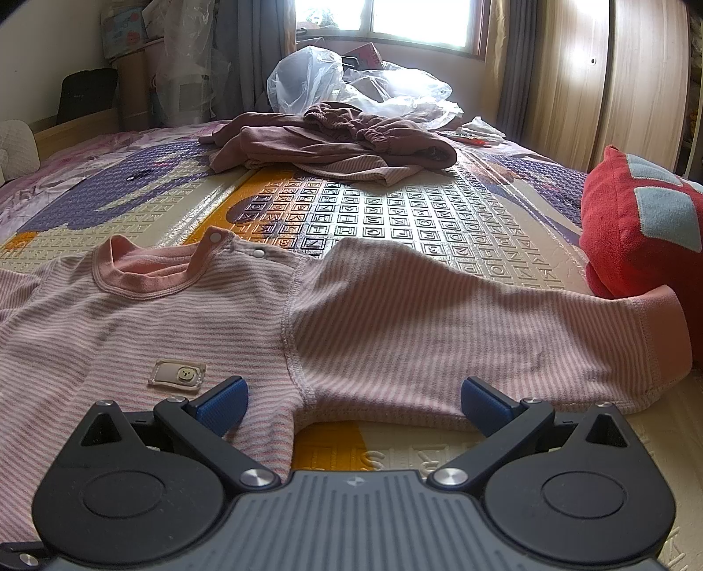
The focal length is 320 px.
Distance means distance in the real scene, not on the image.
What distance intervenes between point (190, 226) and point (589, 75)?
161.6cm

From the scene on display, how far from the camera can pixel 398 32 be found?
5.230 ft

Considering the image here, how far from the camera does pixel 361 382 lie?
155mm

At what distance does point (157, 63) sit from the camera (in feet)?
3.827

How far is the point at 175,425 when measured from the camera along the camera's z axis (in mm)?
69

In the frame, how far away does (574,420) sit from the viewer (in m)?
0.070

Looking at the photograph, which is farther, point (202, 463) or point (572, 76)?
point (572, 76)

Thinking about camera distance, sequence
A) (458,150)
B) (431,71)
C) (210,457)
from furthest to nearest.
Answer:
(431,71)
(458,150)
(210,457)

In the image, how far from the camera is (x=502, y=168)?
0.558 meters

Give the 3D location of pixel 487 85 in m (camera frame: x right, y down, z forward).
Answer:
(0.783, -1.184, 1.552)

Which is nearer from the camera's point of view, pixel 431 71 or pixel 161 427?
pixel 161 427

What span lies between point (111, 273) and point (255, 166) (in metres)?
0.306

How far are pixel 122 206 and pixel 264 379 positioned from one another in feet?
1.173

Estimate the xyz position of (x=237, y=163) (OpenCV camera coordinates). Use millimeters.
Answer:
(-172, -186, 453)

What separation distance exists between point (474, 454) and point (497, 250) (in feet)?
0.821

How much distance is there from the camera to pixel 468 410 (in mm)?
129

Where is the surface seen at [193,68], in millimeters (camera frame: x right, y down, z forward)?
(-758, -1058, 1202)

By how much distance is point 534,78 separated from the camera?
1.410m

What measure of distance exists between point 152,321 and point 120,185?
392 mm

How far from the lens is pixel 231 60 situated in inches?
51.13

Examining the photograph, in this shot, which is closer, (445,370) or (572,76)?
(445,370)

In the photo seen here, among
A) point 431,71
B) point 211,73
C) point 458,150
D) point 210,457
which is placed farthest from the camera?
point 431,71

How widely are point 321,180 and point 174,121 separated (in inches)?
54.37
